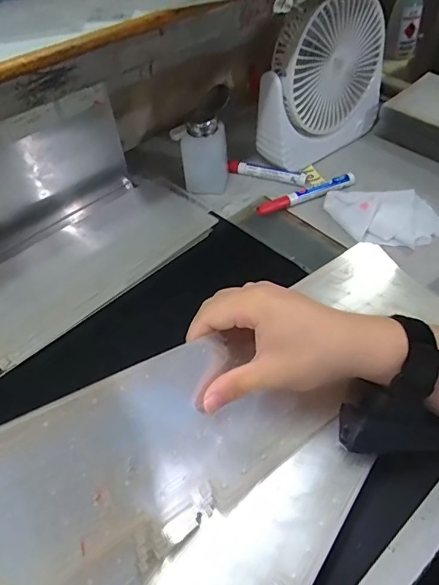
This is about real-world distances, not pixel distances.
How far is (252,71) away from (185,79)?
0.127m

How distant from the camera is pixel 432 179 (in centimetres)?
58.0

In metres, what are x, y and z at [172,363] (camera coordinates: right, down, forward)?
(-0.033, 0.051, 0.304)

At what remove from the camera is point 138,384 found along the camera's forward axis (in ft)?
0.954

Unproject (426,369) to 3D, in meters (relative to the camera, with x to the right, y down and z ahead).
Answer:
(0.142, 0.053, 0.292)

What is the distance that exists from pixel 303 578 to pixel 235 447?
9.2cm

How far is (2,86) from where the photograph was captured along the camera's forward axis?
0.301m

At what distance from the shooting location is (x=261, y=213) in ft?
1.829

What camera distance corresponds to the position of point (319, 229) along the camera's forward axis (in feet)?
1.777

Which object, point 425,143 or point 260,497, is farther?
point 425,143

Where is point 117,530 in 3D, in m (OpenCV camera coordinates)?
(-0.062, 0.146, 0.265)

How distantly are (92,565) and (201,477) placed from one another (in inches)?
3.29

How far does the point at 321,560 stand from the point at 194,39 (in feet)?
1.407

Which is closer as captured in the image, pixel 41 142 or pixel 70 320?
pixel 70 320

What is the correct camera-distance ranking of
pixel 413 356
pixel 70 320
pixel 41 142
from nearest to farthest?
pixel 413 356 → pixel 70 320 → pixel 41 142

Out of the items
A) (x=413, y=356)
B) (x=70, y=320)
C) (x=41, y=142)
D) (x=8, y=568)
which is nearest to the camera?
(x=8, y=568)

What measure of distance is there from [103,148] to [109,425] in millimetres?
418

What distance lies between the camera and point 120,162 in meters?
0.604

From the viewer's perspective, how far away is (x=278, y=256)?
51.1 cm

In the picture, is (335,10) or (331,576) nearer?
(331,576)

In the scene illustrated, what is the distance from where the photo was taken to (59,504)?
254 millimetres

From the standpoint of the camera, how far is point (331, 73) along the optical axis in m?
0.554

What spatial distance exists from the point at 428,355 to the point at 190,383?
16.6cm
